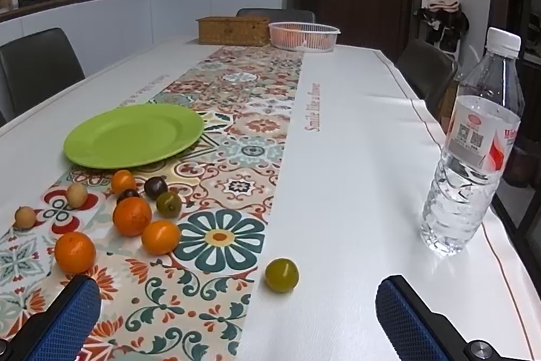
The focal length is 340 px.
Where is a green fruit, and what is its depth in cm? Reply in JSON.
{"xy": [280, 274], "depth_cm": 26.6}
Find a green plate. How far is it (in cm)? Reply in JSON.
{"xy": [126, 137], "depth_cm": 51.5}
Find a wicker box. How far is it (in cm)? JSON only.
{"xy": [213, 31], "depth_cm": 117.1}
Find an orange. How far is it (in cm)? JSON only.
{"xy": [74, 250], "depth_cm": 27.1}
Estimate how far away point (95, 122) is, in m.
0.539
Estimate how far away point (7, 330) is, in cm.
22.0
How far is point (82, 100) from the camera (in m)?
0.710
